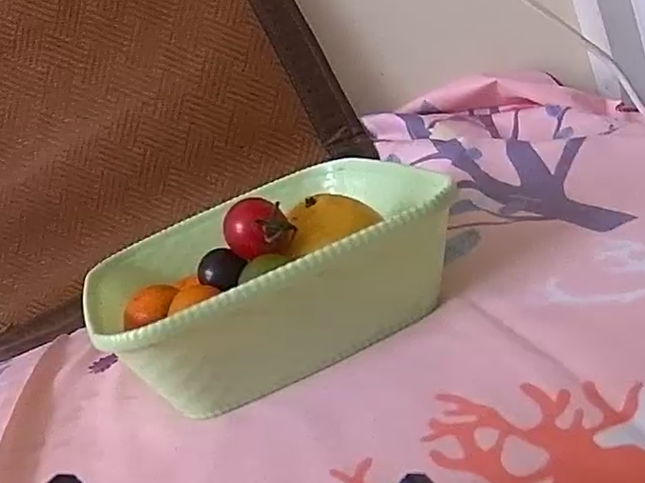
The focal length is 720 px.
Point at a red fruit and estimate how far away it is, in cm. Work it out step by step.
Location: (255, 226)
Endpoints: (223, 235), (286, 218)
Span in the image = √((286 - 223)² + (235 - 218)²) = 65 px
True span ≈ 2.7 cm
Depth = focal length · true span / span in the image = 720 · 2.7 / 65 = 29.9 cm
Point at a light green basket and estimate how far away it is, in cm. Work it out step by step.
Location: (265, 333)
Endpoints: (119, 356), (448, 205)
Span in the image = √((448 - 119)² + (356 - 205)²) = 362 px
True span ≈ 14.7 cm
Depth = focal length · true span / span in the image = 720 · 14.7 / 362 = 29.2 cm
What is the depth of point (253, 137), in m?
0.568
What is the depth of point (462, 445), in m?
0.224
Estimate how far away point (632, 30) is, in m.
0.525
